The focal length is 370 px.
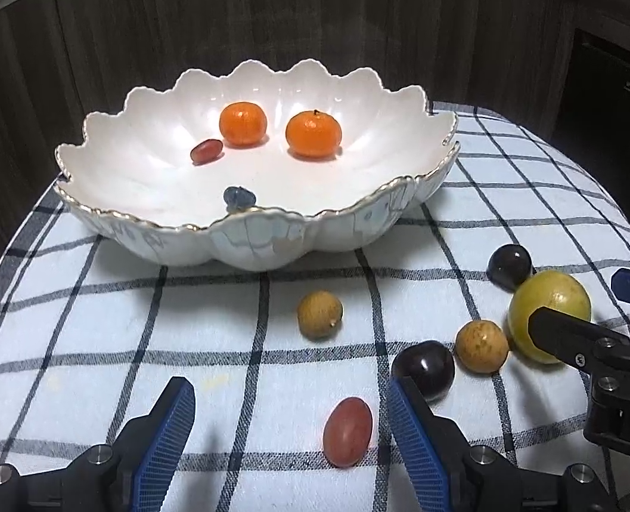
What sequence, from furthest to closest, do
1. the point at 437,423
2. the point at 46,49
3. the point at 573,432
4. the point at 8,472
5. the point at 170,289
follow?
the point at 46,49 → the point at 170,289 → the point at 573,432 → the point at 437,423 → the point at 8,472

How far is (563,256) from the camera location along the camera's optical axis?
8.96 inches

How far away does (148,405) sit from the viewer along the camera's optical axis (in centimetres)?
14.7

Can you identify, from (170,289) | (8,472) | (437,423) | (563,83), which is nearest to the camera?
(8,472)

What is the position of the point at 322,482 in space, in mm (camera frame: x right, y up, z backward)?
(4, -89, -125)

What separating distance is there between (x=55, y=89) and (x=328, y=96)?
1.921 feet

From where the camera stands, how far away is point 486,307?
0.196 metres

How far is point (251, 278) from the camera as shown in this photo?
210mm

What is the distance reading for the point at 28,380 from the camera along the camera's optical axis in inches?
5.81

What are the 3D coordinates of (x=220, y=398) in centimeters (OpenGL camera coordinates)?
(-4.3, -6.4, -15.4)

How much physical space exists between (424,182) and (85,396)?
0.207 m

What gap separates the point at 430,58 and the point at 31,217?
0.681 m

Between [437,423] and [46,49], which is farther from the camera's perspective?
[46,49]

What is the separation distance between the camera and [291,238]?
0.157 meters

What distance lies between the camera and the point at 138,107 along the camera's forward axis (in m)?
0.292

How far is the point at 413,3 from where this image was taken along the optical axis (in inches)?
20.80

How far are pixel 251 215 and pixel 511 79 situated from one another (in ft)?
2.468

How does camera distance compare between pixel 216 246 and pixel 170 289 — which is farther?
pixel 170 289

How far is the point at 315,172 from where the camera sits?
29.0 cm

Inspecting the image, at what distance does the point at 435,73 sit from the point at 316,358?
2.152 ft

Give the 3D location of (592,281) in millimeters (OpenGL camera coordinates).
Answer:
(199, -13, -207)

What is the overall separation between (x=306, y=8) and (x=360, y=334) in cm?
58.4

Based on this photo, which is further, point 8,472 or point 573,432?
point 573,432
